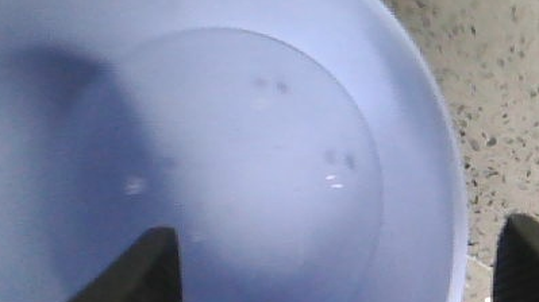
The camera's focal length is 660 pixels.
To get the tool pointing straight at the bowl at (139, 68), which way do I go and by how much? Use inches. left: 2.6 / up: 0.1
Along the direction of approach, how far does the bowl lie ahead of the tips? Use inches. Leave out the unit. 4.3
